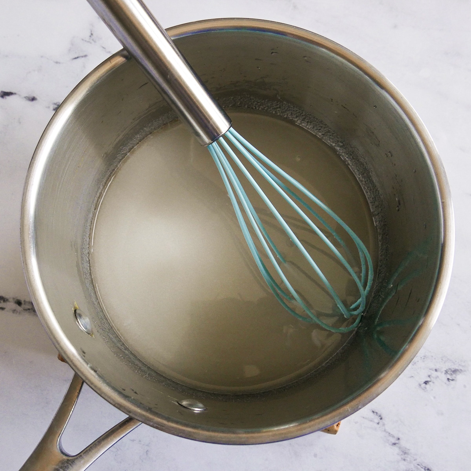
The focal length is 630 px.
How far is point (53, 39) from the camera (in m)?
0.320
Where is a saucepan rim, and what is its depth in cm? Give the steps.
Location: (218, 433)
Endpoints: (24, 245), (452, 242)
Apparent size = √((452 - 24)² + (245 - 242)²) = 428 px
True size ≈ 16.7 cm
Distance from the camera = focal length × true size / apparent size = 630 × 16.7 / 428 = 24.6 cm
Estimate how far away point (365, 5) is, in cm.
32.2
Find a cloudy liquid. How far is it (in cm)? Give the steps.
Location: (211, 263)
Endpoints: (180, 124), (251, 390)
Apparent size = √((251 - 180)² + (390 - 124)²) = 275 px
True size ≈ 13.4 cm
Distance from the camera = focal length × true size / apparent size = 630 × 13.4 / 275 = 30.7 cm
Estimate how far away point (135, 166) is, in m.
0.321
